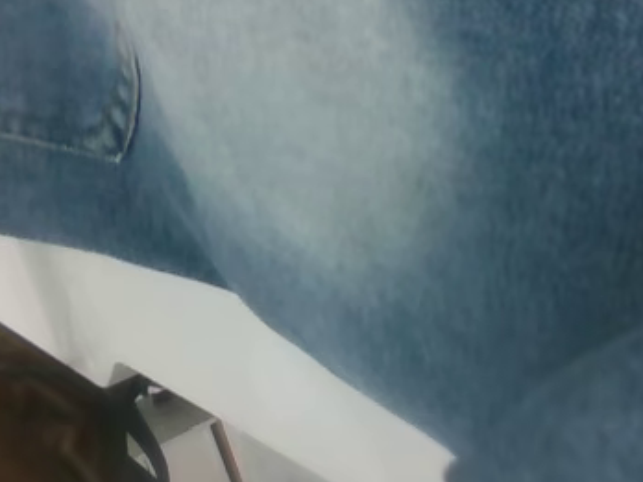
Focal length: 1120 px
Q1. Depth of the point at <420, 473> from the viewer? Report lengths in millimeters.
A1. About 269mm from the camera.

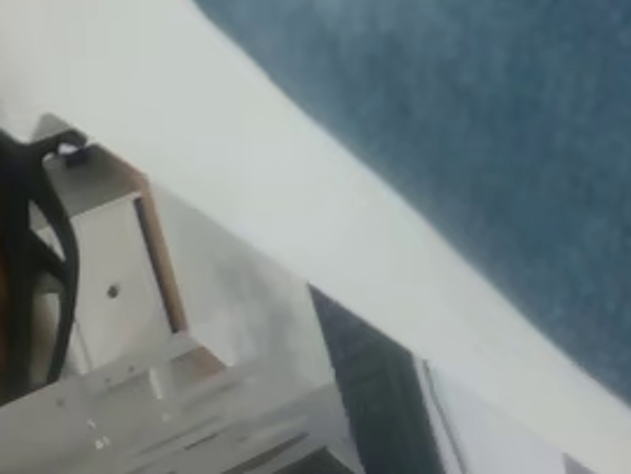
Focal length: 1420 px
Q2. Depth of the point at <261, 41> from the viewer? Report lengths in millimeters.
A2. About 252mm from the camera.

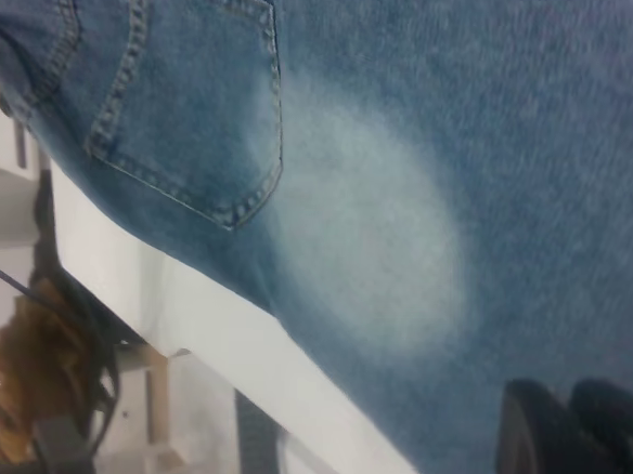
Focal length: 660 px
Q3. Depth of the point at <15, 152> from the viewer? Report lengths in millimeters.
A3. About 2163mm from the camera.

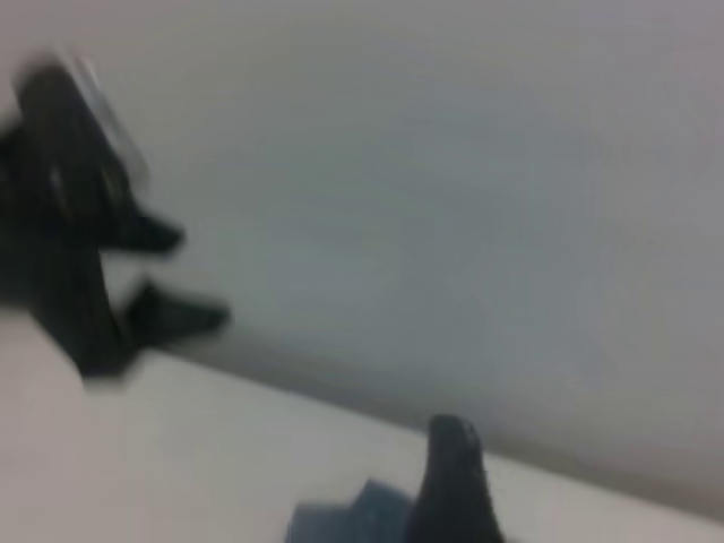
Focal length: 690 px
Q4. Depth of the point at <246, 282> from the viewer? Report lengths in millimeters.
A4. About 937mm from the camera.

